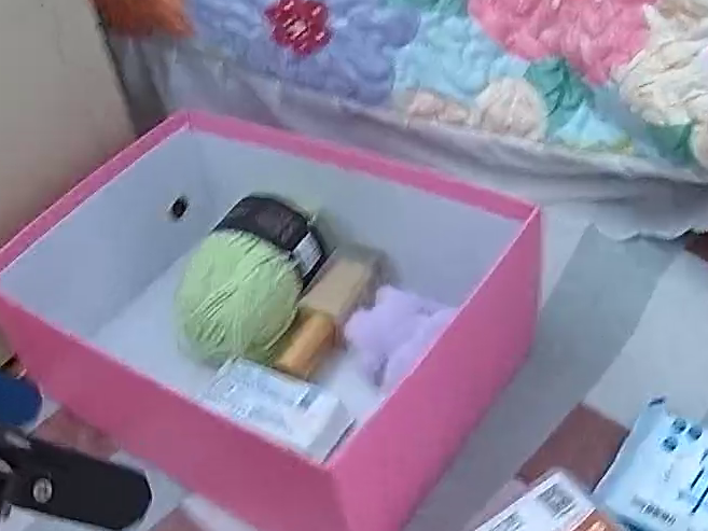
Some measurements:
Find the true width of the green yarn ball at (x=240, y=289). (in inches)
3.0 inches
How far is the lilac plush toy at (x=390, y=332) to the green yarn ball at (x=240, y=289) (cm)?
9.6 centimetres
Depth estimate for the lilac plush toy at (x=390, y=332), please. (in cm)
48.5 centimetres
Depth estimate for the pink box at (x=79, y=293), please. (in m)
0.545 metres
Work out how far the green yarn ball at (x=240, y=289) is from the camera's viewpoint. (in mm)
491 millimetres
